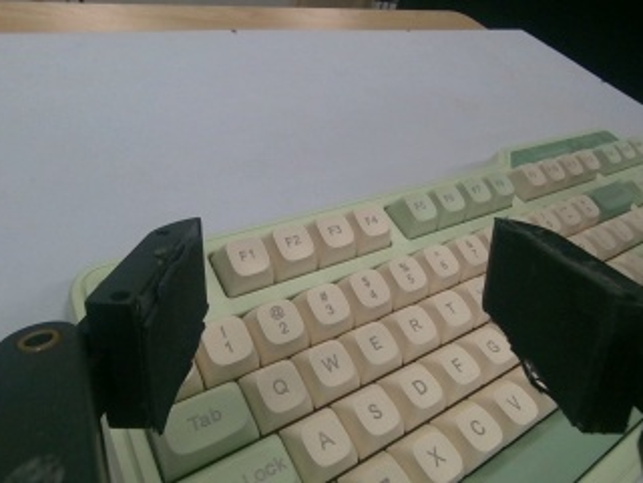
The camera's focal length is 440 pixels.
Point (129, 159) has a depth from the camera of 223 mm.
A straight line from point (579, 264) to point (209, 204) would be 171 mm long.
The distance from the camera to point (384, 210) comes out to 197 mm.
